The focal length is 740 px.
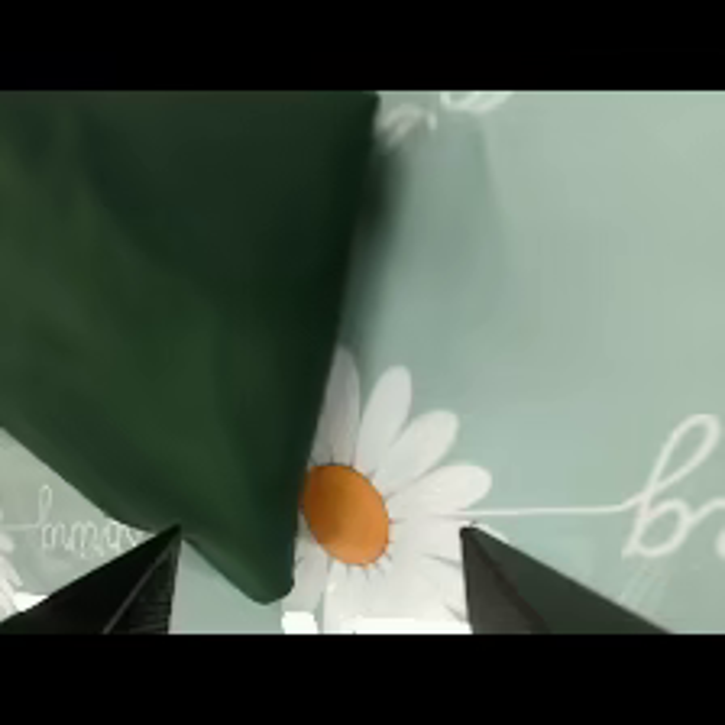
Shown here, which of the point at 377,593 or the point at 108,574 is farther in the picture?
the point at 377,593

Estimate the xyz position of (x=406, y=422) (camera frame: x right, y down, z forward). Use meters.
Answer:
(0.030, 0.006, 0.244)

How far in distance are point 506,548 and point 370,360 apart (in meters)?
0.089

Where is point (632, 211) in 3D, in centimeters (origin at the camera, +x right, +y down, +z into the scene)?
(7.8, -4.7, 18.3)

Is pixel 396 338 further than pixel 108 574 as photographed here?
Yes

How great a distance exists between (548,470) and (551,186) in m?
0.080

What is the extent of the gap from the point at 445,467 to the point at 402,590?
0.055 metres

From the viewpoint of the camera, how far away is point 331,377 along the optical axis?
25.8cm

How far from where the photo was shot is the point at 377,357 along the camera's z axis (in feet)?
0.800

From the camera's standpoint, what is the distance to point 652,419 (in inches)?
7.64

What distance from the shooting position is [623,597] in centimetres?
21.4

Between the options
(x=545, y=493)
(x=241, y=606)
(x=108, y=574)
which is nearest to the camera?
(x=108, y=574)

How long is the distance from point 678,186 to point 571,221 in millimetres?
26

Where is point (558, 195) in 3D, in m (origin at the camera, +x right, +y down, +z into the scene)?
(0.063, -0.054, 0.194)

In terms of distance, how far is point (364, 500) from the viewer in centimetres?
26.6

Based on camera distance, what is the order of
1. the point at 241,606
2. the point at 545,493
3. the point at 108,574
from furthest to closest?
the point at 241,606, the point at 545,493, the point at 108,574

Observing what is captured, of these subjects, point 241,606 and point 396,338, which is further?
point 241,606

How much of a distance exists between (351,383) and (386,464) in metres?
0.030

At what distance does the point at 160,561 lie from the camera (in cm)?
17.3

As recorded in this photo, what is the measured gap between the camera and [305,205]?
0.225 meters

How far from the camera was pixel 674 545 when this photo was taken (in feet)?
0.656

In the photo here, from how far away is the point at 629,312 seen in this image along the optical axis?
19.0 cm

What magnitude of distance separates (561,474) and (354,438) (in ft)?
0.241
